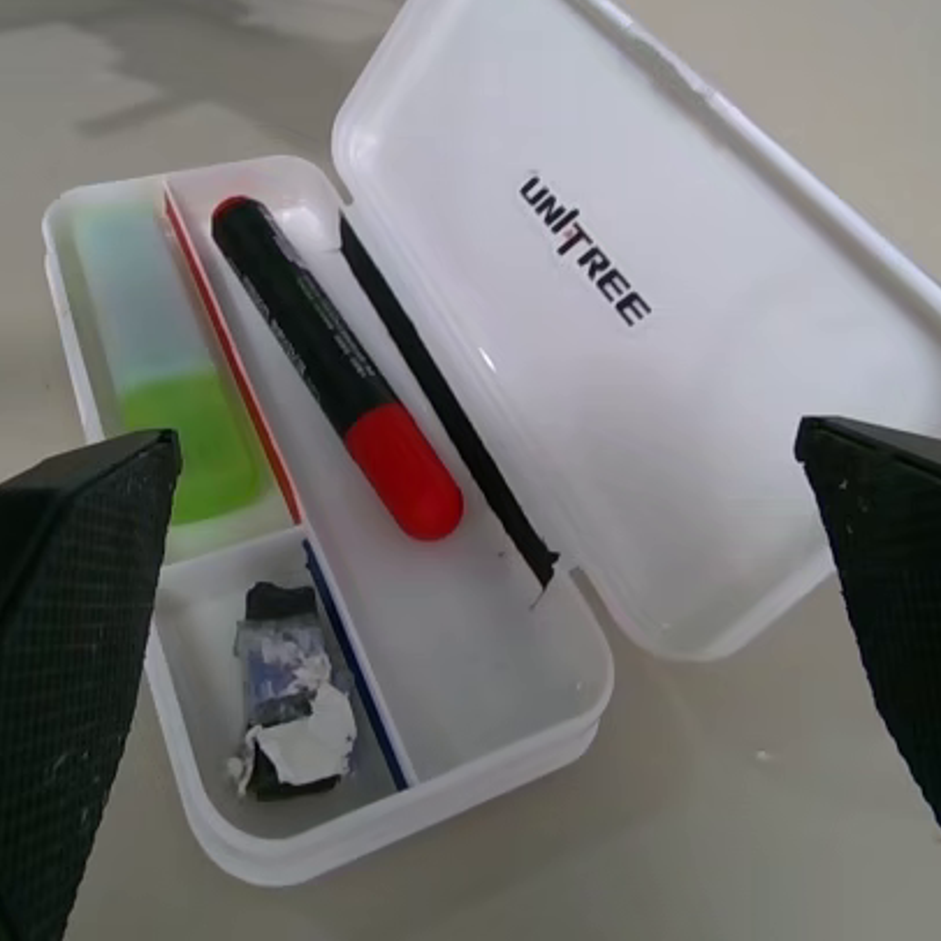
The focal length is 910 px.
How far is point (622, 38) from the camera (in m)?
0.225
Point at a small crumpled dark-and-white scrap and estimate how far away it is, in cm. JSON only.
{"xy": [276, 691], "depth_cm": 17.8}
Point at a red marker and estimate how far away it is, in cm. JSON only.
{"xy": [330, 358], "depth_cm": 24.2}
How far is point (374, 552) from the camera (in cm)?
21.3
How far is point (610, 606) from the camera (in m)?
0.199
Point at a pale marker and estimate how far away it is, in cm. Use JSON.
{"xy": [165, 376], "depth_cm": 24.2}
